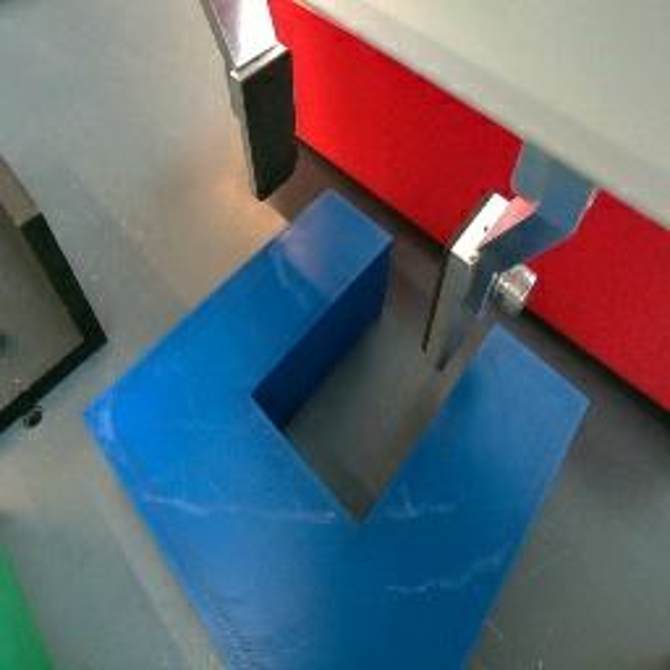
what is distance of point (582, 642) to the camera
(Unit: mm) 113 millimetres
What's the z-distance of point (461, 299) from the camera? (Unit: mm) 113 millimetres
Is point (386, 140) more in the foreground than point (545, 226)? nope
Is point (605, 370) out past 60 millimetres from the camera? yep
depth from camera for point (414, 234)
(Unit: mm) 185 millimetres
